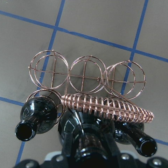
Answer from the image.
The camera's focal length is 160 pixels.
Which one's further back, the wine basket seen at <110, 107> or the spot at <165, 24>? the spot at <165, 24>
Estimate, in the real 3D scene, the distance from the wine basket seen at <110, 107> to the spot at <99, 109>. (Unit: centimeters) 1.1 centimeters
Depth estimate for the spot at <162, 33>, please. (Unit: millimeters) 489 millimeters
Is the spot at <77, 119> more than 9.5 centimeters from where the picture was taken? yes
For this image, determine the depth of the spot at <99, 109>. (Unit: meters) 0.155 meters
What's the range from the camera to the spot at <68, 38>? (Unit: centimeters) 46.9 centimeters
